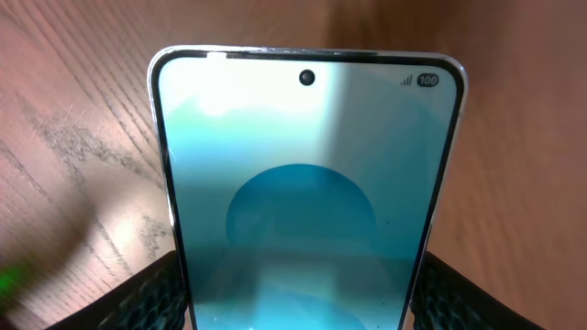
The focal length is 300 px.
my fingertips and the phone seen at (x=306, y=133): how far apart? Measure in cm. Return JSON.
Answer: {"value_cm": 4.8}
